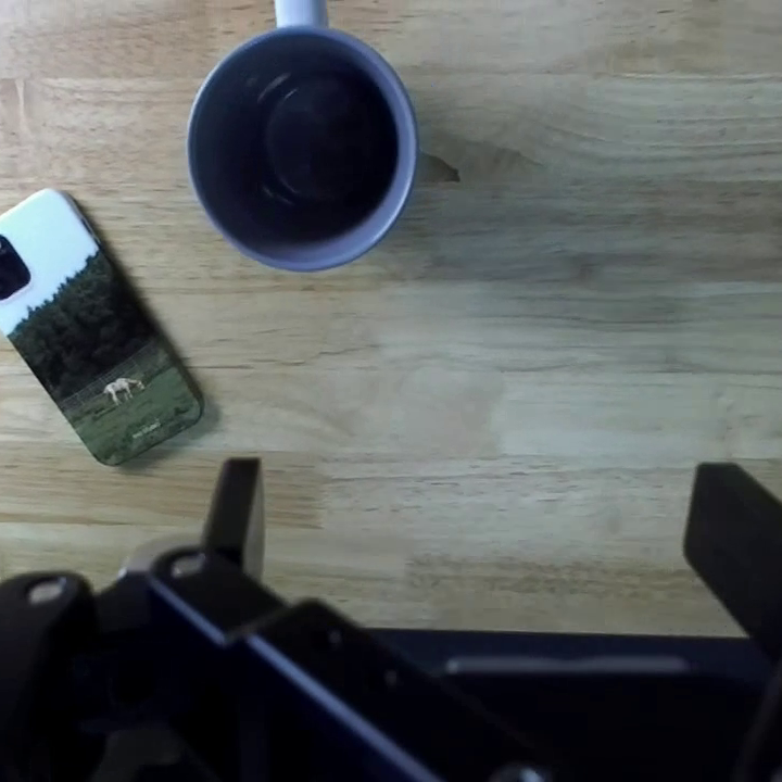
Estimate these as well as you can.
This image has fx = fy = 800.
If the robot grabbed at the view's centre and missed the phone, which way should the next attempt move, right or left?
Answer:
left
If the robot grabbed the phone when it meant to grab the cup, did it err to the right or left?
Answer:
left
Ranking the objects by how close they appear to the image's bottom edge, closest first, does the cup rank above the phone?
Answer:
no
